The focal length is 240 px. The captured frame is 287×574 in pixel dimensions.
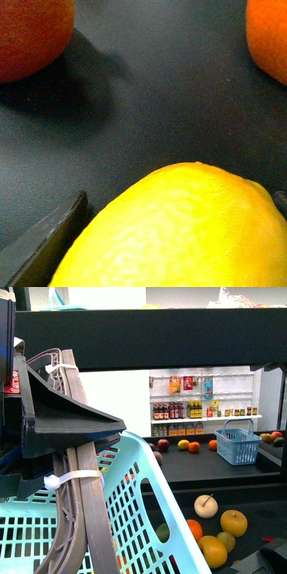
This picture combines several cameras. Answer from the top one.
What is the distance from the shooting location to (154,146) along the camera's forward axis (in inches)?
4.78

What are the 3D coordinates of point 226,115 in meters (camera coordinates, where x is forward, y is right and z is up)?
(0.131, 0.047, 0.016)

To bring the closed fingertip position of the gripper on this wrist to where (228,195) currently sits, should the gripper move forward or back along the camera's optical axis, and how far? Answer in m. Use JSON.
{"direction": "back", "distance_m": 0.034}

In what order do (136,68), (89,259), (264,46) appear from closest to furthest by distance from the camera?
(89,259) < (264,46) < (136,68)

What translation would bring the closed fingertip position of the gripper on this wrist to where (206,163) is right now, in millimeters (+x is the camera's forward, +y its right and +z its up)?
(20, 18, 14)

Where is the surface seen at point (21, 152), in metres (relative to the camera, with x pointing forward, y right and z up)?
(0.116, -0.058, -0.004)

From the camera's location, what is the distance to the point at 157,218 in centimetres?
6.0

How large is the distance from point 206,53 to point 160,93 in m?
0.043

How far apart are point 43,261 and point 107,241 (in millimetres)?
24

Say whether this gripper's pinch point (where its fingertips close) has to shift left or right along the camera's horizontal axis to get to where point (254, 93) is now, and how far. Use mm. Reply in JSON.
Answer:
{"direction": "right", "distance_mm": 52}

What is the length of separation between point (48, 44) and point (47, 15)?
0.038 ft

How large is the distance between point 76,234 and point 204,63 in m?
0.117

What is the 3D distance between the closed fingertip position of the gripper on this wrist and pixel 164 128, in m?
0.041

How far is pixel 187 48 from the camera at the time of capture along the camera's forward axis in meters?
0.148

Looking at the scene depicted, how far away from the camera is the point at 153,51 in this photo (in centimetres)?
14.4

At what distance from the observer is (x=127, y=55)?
5.58 inches

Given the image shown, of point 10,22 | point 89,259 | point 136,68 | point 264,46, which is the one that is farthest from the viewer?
point 136,68

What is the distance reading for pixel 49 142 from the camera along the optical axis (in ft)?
0.390

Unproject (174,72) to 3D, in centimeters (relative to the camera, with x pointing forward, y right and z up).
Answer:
(14.0, 1.8, 4.2)

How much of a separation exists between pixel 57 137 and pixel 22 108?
0.024 m

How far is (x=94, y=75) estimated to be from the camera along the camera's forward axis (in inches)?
5.31

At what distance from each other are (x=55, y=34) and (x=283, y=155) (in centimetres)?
12.6

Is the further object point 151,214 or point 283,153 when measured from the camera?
point 283,153

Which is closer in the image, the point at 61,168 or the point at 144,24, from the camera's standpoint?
the point at 61,168

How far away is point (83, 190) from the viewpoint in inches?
4.36

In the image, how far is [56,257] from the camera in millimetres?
77

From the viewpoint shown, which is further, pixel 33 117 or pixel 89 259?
pixel 33 117
